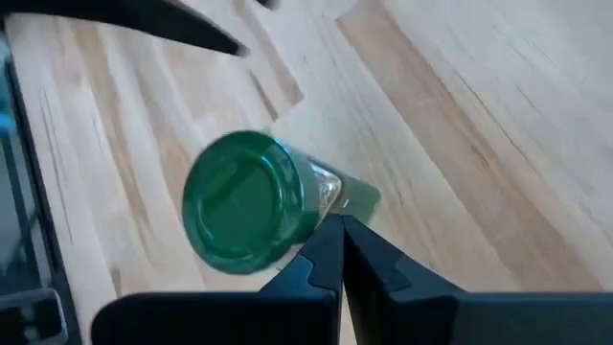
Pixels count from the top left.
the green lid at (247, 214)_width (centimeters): 4.1
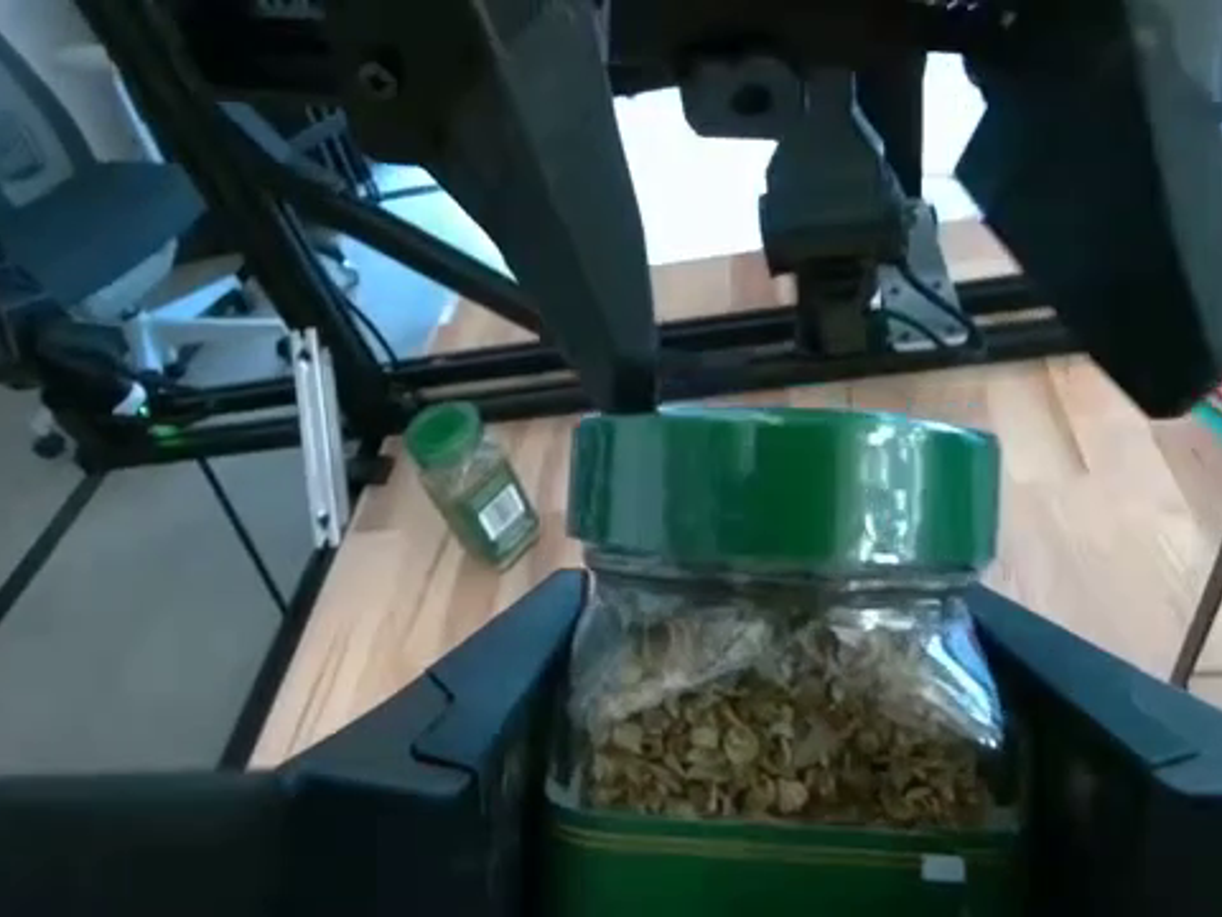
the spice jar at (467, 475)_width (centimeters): 4.7
